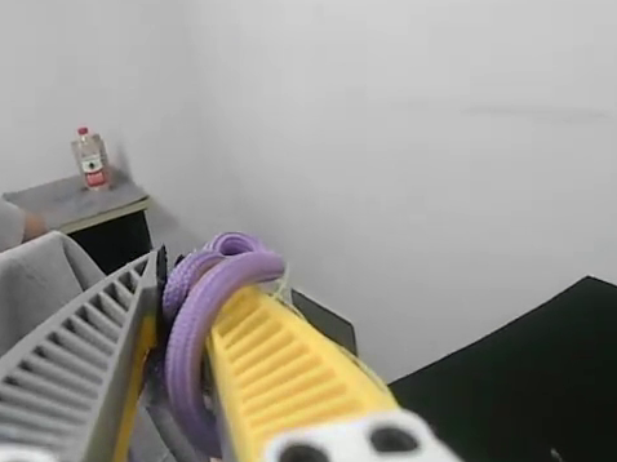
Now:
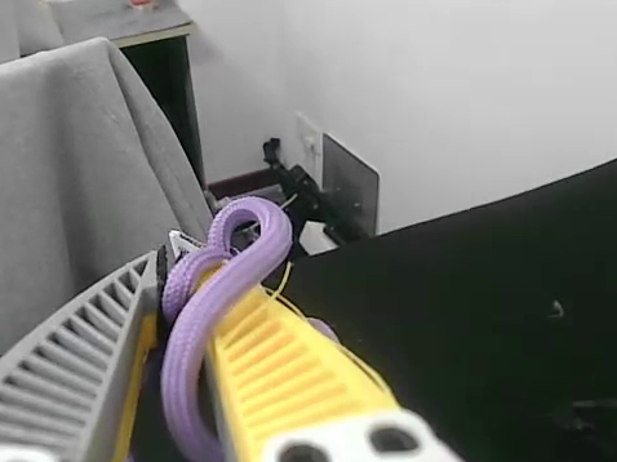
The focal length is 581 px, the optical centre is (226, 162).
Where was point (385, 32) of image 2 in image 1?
[332, 186]
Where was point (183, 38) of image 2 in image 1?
[141, 212]
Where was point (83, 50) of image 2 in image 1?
[37, 247]
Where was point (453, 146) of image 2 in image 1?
[419, 289]
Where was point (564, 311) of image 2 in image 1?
[563, 460]
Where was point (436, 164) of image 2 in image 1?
[407, 309]
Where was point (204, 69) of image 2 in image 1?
[164, 239]
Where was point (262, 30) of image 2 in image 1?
[217, 195]
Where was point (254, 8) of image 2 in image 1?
[207, 175]
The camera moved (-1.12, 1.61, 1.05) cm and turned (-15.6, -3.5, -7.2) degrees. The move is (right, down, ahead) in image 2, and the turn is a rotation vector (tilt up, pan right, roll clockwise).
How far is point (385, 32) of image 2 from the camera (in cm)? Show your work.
Match in image 1: (332, 186)
Lens distortion: small
Without the rotation = (332, 186) rotated by (15.6, 3.5, 7.2) degrees = (378, 41)
Shift in y = 41 - 32 = 9 px, too small to triangulate
Estimated depth: about 132.7 cm
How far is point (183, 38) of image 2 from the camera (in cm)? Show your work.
Match in image 1: (141, 212)
Lens distortion: small
Without the rotation = (141, 212) rotated by (15.6, 3.5, 7.2) degrees = (180, 44)
Shift in y = 44 - 38 = 6 px, too small to triangulate
Estimated depth: about 193.7 cm
